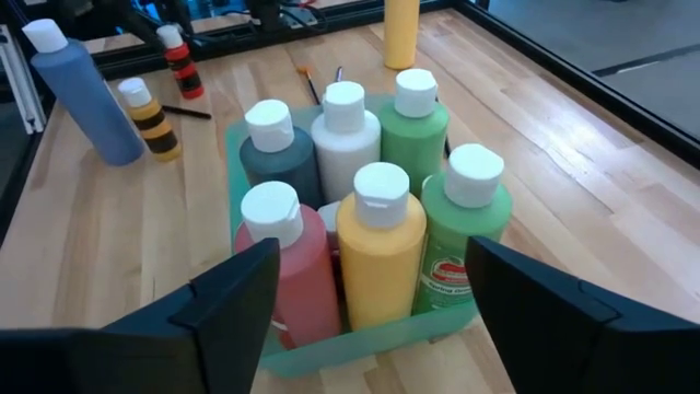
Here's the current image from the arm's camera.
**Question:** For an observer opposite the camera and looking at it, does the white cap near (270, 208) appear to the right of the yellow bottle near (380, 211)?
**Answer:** yes

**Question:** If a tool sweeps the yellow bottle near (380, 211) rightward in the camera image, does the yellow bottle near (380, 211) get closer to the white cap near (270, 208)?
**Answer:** no

